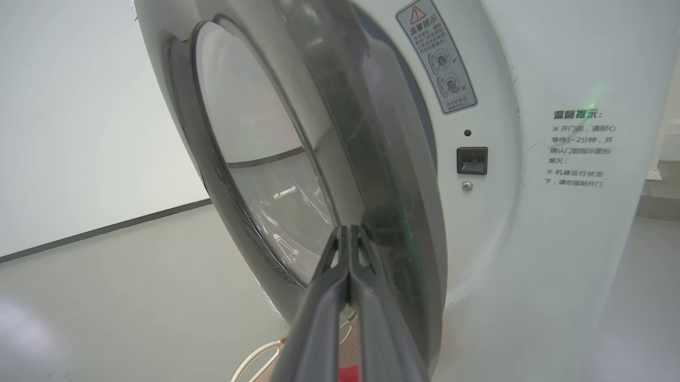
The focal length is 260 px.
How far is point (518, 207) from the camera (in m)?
0.188
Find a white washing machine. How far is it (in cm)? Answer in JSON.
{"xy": [558, 239], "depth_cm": 17.6}
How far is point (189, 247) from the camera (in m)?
1.173
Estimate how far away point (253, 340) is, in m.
0.679
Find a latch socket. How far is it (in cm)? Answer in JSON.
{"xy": [471, 159], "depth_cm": 20.8}
